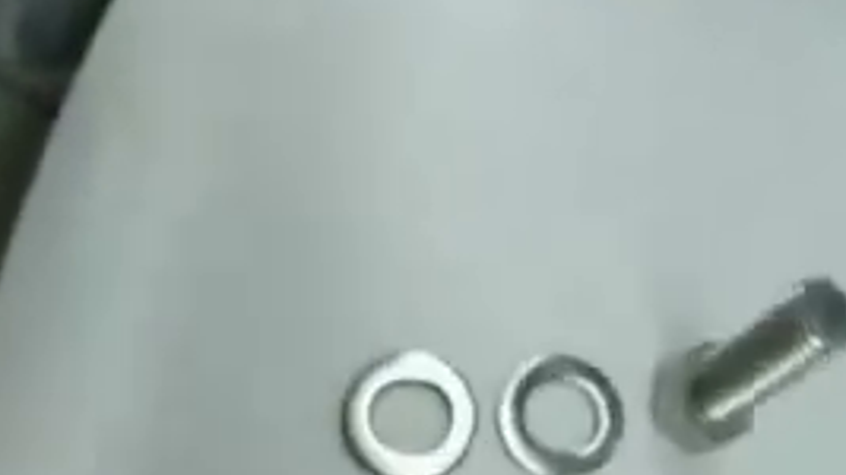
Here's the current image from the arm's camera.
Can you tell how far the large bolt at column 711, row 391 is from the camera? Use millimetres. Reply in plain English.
Seen from the camera, the large bolt at column 711, row 391 lies at a depth of 156 mm.
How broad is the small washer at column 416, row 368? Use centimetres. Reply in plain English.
The breadth of the small washer at column 416, row 368 is about 3.4 cm.
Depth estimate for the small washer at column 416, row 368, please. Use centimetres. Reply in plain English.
The small washer at column 416, row 368 sits 18.0 cm from the camera.
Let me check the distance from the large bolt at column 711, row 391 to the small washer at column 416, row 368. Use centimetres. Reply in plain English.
The vector from the large bolt at column 711, row 391 to the small washer at column 416, row 368 has a length of 7.9 cm.
